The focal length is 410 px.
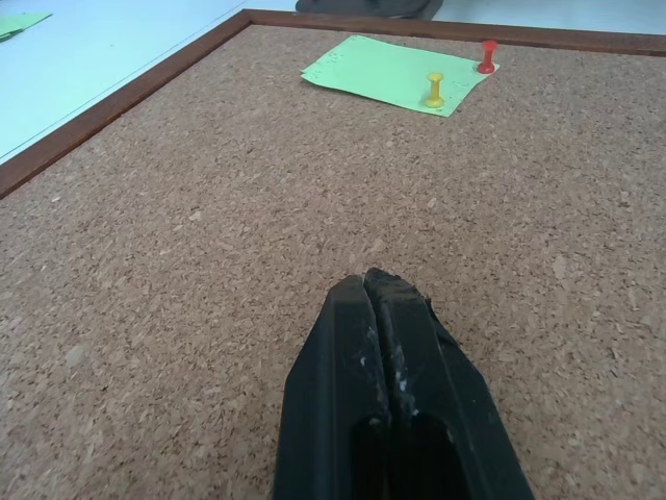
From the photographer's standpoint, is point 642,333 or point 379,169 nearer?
point 642,333

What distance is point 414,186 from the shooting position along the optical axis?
13.7cm

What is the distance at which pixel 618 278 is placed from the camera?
0.348ft

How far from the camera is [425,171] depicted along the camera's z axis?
0.467ft

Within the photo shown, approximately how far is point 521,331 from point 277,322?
2.40 inches

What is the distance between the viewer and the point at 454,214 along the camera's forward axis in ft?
0.42

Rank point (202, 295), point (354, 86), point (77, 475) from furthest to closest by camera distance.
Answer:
point (354, 86) → point (202, 295) → point (77, 475)

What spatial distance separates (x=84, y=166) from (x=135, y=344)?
9.6 centimetres

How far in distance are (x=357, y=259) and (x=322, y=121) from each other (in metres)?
0.08

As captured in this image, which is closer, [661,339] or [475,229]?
[661,339]

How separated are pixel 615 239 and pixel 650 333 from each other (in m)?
0.03

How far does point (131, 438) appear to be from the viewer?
0.296 feet

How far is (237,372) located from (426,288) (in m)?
0.05

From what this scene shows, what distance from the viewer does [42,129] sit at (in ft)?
0.69

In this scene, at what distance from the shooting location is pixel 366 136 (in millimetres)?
159

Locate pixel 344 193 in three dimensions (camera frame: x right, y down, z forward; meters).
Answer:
(0.004, -0.020, 0.138)

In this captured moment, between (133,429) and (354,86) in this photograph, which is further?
(354,86)

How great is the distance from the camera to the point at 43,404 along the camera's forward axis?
0.319 feet

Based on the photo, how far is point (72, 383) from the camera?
0.10 meters

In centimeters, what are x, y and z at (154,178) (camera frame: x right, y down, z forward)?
(-6.8, -2.8, 15.3)

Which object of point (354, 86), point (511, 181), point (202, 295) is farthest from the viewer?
point (354, 86)

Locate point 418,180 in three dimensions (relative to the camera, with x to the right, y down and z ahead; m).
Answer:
(0.029, -0.025, 0.139)

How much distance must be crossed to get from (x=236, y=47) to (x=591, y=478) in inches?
9.74
